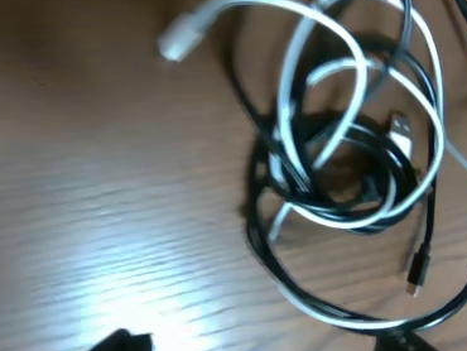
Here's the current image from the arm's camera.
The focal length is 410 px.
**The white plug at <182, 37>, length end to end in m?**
0.018

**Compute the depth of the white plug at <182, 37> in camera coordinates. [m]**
0.172

